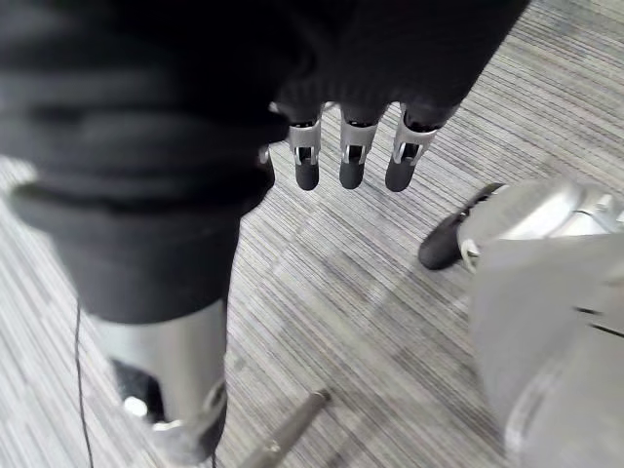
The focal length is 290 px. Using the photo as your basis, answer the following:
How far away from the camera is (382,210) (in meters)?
0.59

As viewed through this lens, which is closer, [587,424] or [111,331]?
[111,331]

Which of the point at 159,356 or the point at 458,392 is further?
the point at 458,392

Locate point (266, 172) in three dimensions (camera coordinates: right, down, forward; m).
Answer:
(-0.009, -0.017, 0.069)

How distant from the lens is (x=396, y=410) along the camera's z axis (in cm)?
54.8

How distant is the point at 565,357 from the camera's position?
17.3 centimetres

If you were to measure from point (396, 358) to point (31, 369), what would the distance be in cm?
106.2

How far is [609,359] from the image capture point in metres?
0.15

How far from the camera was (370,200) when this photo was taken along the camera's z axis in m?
0.60

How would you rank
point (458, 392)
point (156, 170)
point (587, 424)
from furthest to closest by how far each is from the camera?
point (458, 392) > point (587, 424) > point (156, 170)

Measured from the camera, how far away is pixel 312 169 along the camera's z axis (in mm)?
167

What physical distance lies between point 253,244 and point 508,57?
0.62 meters

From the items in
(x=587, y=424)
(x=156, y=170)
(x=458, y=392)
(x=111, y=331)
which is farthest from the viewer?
(x=458, y=392)

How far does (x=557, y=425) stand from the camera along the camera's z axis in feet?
0.52

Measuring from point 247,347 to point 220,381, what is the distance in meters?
0.56

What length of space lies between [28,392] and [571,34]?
1.59m

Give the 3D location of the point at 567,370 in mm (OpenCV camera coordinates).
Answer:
(151, 71, 168)

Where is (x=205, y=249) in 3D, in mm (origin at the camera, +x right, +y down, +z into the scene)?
(-23, 1, 67)

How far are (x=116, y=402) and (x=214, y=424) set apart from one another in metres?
0.84

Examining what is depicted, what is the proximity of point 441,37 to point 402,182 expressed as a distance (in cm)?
11.2

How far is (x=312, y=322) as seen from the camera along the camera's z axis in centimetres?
61.5

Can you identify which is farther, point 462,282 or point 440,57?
point 462,282

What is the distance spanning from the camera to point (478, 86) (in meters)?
0.56
